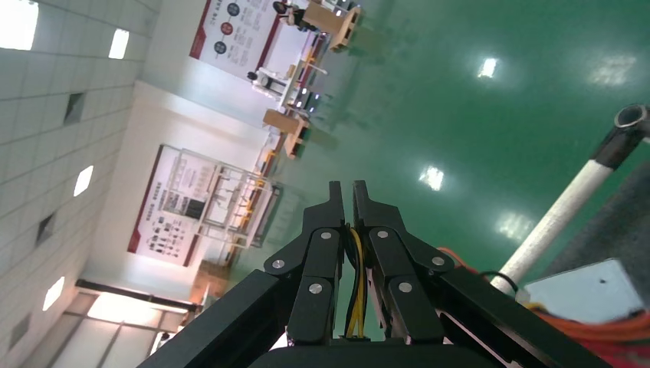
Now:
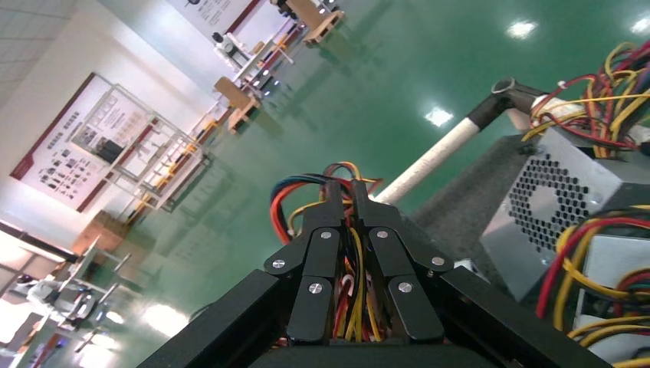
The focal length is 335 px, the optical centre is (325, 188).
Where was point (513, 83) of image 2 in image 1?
[644, 113]
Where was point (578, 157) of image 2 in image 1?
out of view
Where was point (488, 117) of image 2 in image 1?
[620, 155]
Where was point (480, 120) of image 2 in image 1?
[612, 160]
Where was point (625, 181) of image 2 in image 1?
out of view
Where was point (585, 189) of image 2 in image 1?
out of view
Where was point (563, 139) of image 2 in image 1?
out of view
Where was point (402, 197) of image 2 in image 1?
[538, 257]
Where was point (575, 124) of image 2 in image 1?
out of view
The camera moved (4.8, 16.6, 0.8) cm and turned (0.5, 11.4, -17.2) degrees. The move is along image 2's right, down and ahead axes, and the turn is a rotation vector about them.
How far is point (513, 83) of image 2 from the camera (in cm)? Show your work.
In image 1: (644, 113)
Lens distortion: small
Corrected for the turn = (644, 113) rotated by (-0.5, -11.4, 17.2) degrees = (542, 201)
Disparity in y = 201 − 83 = 118 px
Pixels from centre = 201 − 188 = 13 px
Depth = (focal length × move down − pixels from centre × move ahead) ÷ disparity = (335 × 16.6 − 13 × 0.8) ÷ 118 = (5561 − 10.4) ÷ 118 = 5550.6 ÷ 118 = 47.0 cm
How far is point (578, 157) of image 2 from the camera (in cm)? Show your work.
In image 1: out of view, so can't triangulate
Estimated depth ≈ 27.7 cm
